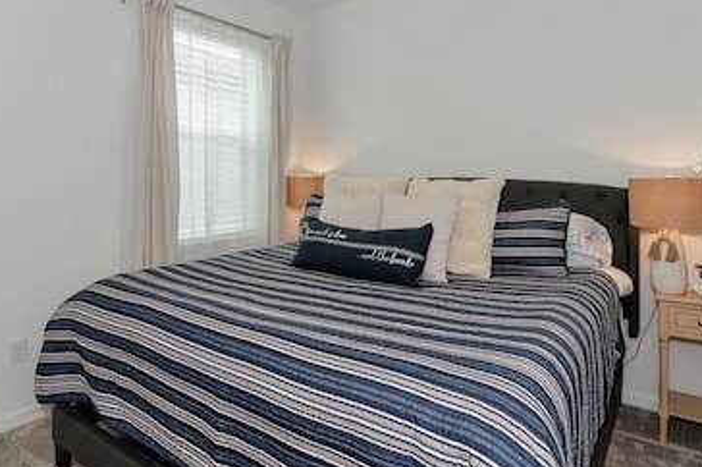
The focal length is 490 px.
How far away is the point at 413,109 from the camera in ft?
11.4

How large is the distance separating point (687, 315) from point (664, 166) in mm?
804

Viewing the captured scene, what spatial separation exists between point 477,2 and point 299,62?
156 cm

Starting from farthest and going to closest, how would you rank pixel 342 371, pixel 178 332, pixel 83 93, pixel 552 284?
1. pixel 83 93
2. pixel 552 284
3. pixel 178 332
4. pixel 342 371

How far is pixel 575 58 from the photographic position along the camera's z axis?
9.20 feet

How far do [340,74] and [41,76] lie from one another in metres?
2.12

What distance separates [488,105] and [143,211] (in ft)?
7.38

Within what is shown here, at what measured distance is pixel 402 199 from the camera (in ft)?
8.16

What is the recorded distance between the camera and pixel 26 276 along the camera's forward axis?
249cm

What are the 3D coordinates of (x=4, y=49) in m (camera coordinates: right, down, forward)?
(-1.70, -0.91, 2.27)

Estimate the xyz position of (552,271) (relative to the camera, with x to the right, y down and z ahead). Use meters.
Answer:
(0.95, 0.16, 2.37)

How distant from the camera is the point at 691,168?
2538mm

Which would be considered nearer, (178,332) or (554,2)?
(178,332)

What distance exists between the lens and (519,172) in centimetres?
308

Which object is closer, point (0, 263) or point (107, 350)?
point (107, 350)

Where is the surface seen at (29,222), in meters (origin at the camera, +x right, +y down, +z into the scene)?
(-1.64, -0.07, 2.48)

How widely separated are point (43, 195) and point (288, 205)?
1752 millimetres

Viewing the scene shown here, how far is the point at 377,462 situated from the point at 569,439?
0.49 meters

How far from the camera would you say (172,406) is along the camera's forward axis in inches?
61.7

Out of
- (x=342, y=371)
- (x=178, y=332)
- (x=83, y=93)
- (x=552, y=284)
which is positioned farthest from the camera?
(x=83, y=93)

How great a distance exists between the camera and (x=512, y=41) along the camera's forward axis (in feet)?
9.86

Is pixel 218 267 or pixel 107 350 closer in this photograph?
pixel 107 350

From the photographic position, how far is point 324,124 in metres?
3.96
